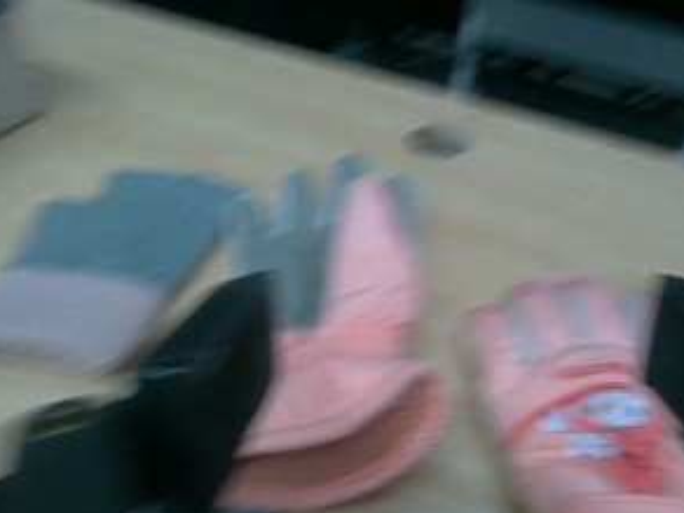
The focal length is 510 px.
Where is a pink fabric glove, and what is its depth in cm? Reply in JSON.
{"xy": [350, 425], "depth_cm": 18.2}
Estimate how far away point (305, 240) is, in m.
0.27
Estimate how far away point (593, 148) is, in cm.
45.2
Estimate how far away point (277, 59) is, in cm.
49.8
